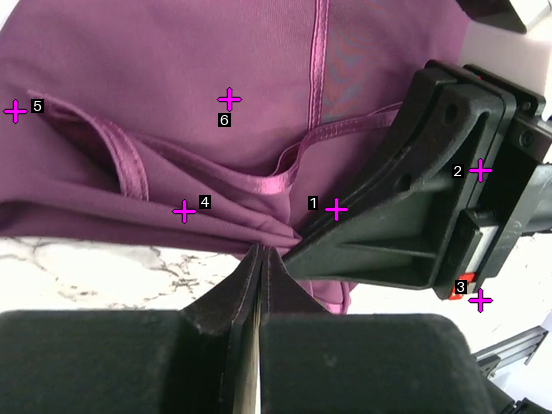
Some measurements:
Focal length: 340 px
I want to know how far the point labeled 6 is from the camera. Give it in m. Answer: 0.144 metres
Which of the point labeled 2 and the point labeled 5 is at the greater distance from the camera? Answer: the point labeled 2
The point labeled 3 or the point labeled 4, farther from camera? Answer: the point labeled 3
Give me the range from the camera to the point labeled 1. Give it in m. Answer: 0.170 metres
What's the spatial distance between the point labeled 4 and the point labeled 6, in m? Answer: 0.052 metres
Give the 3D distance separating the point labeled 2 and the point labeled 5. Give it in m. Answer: 0.165 metres
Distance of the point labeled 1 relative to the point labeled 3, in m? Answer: 0.359 metres
